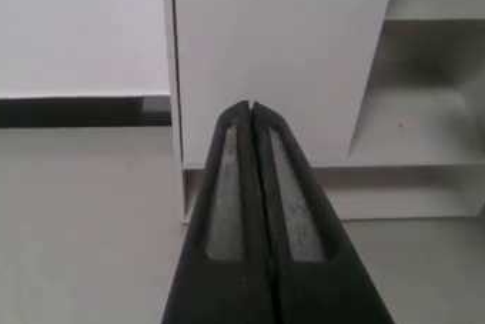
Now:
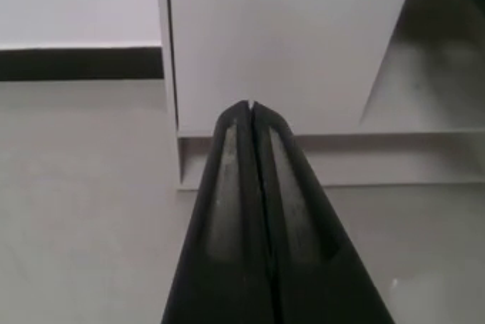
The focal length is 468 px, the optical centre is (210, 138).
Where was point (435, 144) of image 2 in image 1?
[423, 182]
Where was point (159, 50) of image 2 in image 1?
[166, 96]
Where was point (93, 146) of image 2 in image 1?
[103, 184]
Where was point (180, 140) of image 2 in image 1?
[185, 172]
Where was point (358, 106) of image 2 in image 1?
[346, 139]
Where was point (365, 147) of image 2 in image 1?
[357, 184]
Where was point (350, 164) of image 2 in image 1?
[343, 200]
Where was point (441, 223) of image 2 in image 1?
[432, 254]
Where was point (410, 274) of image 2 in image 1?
[403, 302]
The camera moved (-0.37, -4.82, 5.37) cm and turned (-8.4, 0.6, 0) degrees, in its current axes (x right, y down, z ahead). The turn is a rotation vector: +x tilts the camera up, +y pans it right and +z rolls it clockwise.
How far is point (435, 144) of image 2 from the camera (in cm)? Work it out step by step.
Match in image 1: (423, 182)
Lens distortion: small
Without the rotation = (423, 182) rotated by (8.4, -0.6, 0) degrees = (416, 113)
Disparity in y = 113 − 144 = -31 px
Pixels from centre = 113 − 138 = -25 px
Depth = (focal length × move down − pixels from centre × move ahead) ÷ disparity = (468 × (-4.82) − (-25) × 5.37) ÷ (-31) = (-2255.76 − (-134.25)) ÷ (-31) = -2121.51 ÷ (-31) = 68.4 cm
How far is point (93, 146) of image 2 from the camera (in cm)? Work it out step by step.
Match in image 1: (103, 184)
Lens distortion: small
Without the rotation = (103, 184) rotated by (8.4, -0.6, 0) degrees = (98, 115)
Disparity in y = 115 − 146 = -31 px
Pixels from centre = 115 − 138 = -23 px
Depth = (focal length × move down − pixels from centre × move ahead) ÷ disparity = (468 × (-4.82) − (-23) × 5.37) ÷ (-31) = (-2255.76 − (-123.51)) ÷ (-31) = -2132.25 ÷ (-31) = 68.8 cm
